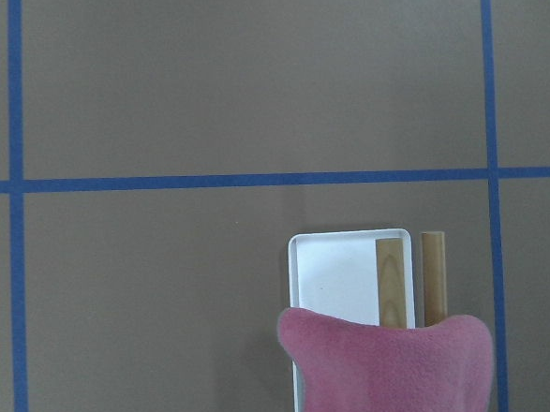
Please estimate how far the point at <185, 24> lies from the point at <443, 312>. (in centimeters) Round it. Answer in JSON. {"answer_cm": 30}
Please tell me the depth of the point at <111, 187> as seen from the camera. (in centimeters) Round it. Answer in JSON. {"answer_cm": 35}
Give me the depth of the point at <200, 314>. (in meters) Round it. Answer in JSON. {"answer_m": 0.36}
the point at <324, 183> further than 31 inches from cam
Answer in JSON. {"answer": false}
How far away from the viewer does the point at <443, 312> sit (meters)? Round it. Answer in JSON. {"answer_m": 0.27}
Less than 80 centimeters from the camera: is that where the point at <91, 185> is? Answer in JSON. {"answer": true}
